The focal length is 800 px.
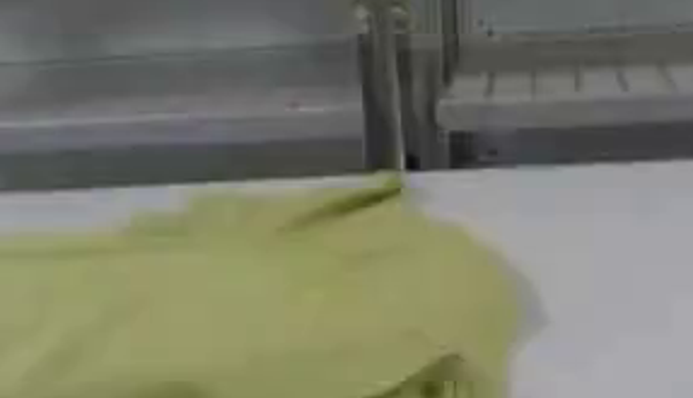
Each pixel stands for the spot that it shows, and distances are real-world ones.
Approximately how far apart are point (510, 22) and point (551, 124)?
0.383m

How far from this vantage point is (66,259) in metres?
0.514

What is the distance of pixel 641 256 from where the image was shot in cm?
42.7

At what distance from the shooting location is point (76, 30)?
4.878 ft

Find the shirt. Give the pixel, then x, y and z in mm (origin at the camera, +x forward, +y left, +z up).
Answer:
(76, 384), at (361, 118, -82)

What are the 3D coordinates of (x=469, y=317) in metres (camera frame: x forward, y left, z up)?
(0.385, -0.061, -0.058)

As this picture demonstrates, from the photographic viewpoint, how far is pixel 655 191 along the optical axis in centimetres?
51.0

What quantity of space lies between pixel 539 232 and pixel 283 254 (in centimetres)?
15.2

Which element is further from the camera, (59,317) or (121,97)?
(121,97)

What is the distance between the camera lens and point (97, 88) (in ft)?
4.296

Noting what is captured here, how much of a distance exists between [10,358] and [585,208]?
1.102ft

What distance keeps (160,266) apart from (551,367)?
249 millimetres

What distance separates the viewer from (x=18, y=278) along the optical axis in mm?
495

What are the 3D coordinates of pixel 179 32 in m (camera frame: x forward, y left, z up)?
(1.452, 0.276, 0.277)

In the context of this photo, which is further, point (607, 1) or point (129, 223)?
point (607, 1)

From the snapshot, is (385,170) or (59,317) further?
(385,170)

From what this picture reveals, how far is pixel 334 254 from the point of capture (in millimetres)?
471

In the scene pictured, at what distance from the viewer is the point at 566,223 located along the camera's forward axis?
48.1 cm
